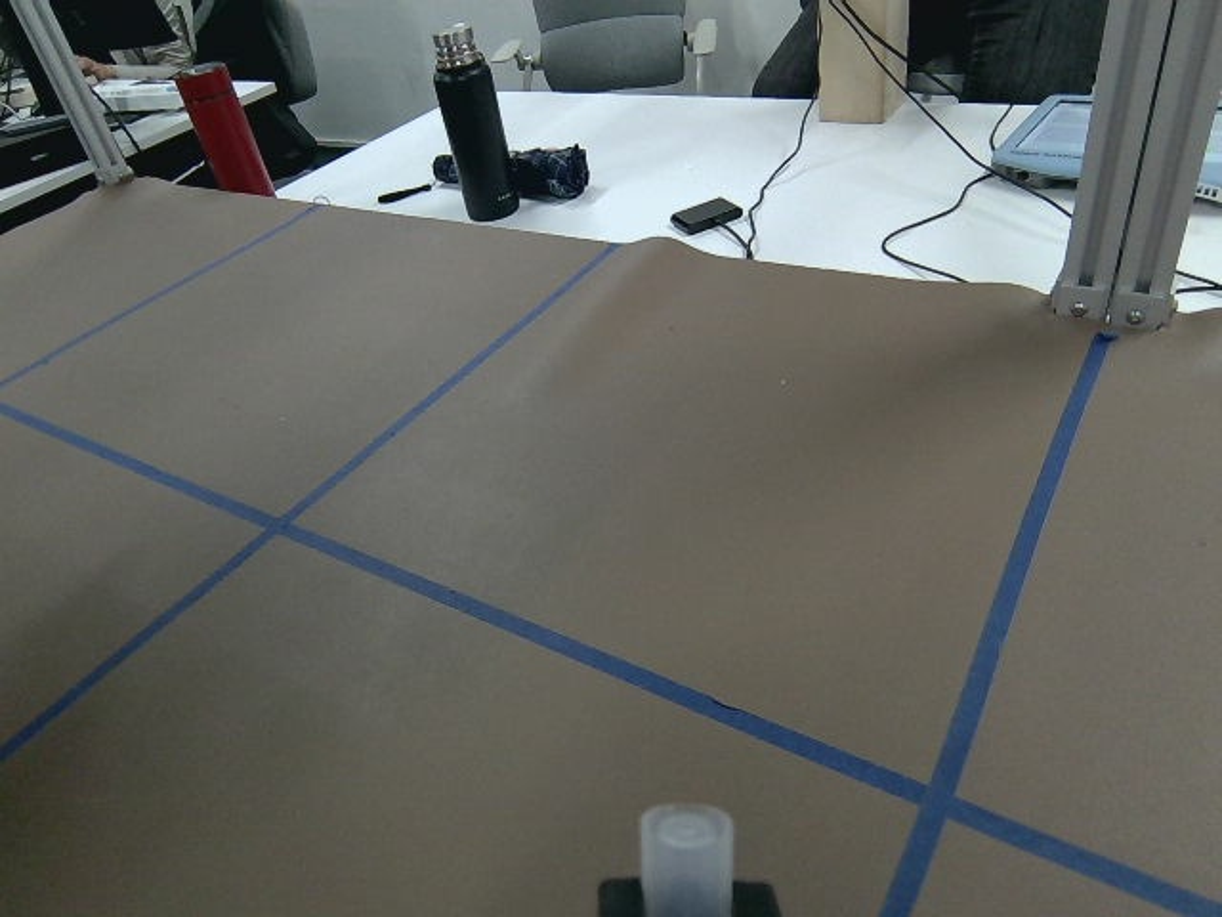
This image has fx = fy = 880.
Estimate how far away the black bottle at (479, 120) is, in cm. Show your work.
True span ~ 6.5 cm
Edges: (447, 129), (499, 116)
Span in pixels = sqrt((499 - 447)**2 + (129 - 116)**2) = 54 px
Depth = focal length * true span / span in pixels = 880 * 6.5 / 54 = 105.9 cm
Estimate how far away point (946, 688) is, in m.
0.385
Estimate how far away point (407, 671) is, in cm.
44.1
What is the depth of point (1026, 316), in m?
0.595
